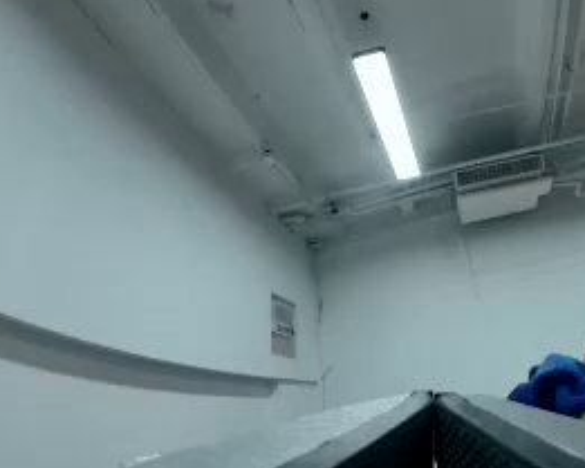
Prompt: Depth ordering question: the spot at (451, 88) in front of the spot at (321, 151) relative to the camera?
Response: yes

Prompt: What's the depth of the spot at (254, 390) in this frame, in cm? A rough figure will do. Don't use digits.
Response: two hundred seventy-six centimetres

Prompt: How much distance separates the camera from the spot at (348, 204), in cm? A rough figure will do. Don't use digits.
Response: three hundred forty-seven centimetres

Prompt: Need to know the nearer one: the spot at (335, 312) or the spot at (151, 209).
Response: the spot at (151, 209)

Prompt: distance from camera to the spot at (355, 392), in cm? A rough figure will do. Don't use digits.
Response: three hundred twenty-two centimetres

